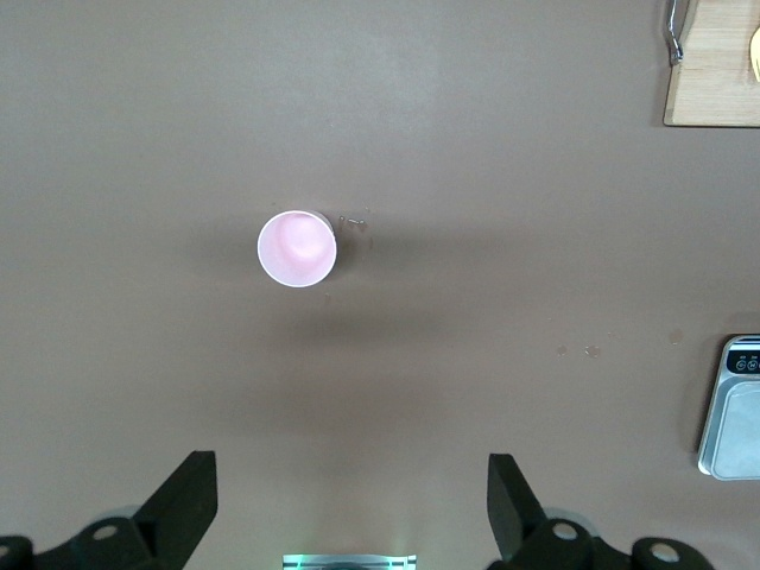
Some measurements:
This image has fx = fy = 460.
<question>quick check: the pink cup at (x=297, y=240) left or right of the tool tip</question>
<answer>Relative to my fingers, the pink cup at (x=297, y=240) is on my left.</answer>
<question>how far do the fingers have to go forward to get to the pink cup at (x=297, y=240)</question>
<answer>Counting only the direction the gripper points, the pink cup at (x=297, y=240) is ahead of the jaw tips by 36.3 centimeters.</answer>
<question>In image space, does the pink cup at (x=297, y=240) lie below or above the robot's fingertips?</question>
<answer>In the shot, the pink cup at (x=297, y=240) is above the robot's fingertips.</answer>
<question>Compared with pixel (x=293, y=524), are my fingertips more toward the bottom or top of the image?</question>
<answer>The fingertips are nearer the top of the image than pixel (x=293, y=524).</answer>
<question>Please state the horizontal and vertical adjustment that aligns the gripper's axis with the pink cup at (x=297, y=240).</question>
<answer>The in-plane displacement from the gripper axis to the pink cup at (x=297, y=240) amounts to 8.7 centimeters left and 8.7 centimeters up.</answer>
